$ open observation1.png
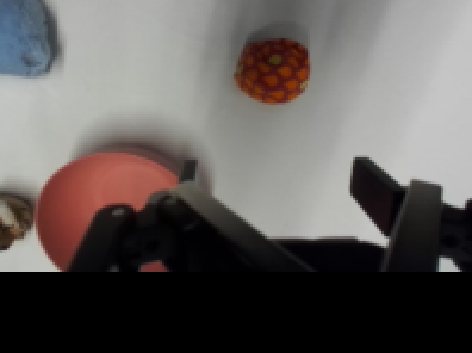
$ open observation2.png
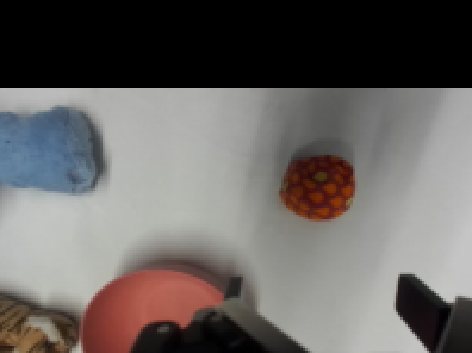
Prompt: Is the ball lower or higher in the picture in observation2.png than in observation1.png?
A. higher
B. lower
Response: B

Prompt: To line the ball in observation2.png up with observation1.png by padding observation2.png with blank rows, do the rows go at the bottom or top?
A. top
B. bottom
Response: B

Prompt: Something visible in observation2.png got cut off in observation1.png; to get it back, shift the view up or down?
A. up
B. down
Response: A

